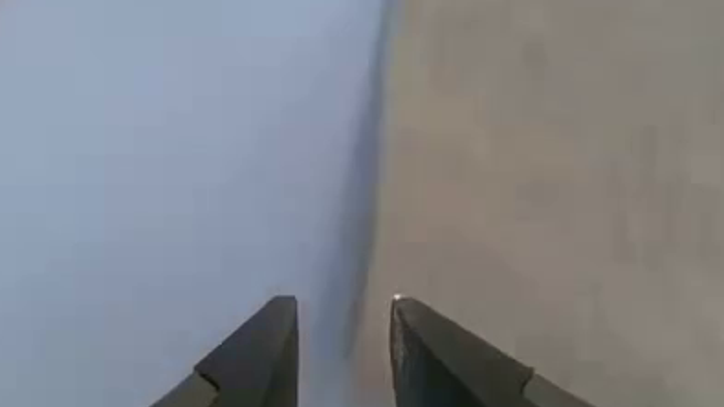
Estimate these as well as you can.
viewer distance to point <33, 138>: 0.185 m.
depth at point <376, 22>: 0.226 m.
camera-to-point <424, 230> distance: 0.197 m.
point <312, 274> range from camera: 0.185 m.
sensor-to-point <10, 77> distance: 0.191 m.
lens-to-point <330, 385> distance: 0.174 m.
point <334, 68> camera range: 0.216 m.
